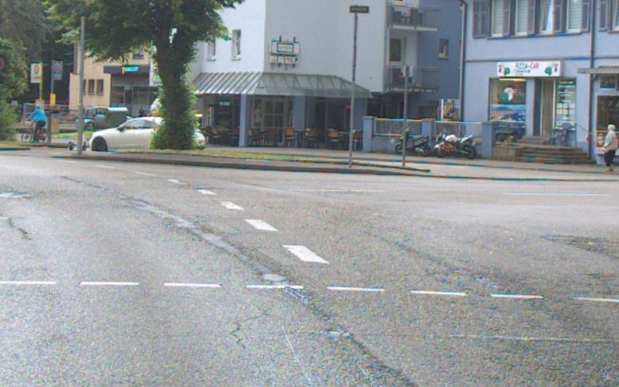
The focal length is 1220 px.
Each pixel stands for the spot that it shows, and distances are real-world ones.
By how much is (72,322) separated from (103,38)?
3166 centimetres

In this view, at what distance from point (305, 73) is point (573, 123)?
13.7 metres

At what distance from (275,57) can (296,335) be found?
48518 mm

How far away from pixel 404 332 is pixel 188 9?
1218 inches

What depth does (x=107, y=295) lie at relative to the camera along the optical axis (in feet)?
31.8

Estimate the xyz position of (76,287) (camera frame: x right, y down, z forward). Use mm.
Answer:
(-1925, 737, 10052)

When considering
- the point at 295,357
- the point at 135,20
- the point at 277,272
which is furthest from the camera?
the point at 135,20

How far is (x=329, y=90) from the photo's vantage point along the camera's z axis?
57938 mm

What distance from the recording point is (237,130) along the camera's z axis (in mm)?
59148

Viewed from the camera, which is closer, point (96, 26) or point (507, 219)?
point (507, 219)

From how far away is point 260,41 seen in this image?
56.5 meters

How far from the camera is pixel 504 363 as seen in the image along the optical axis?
7.49 metres

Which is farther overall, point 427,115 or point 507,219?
point 427,115

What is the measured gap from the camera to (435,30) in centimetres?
5947

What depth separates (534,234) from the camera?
16.6 metres

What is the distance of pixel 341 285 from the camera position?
10663 millimetres

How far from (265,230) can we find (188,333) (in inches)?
278

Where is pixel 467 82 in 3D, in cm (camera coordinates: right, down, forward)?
(714, -476, 5496)

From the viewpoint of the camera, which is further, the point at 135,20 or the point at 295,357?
the point at 135,20

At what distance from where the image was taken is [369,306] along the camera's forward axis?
31.0 feet

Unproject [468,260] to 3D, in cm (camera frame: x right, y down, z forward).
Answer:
(167, 67, 1300)

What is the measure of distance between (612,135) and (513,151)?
18.6ft

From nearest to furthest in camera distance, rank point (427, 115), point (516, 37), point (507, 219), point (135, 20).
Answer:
point (507, 219), point (135, 20), point (516, 37), point (427, 115)
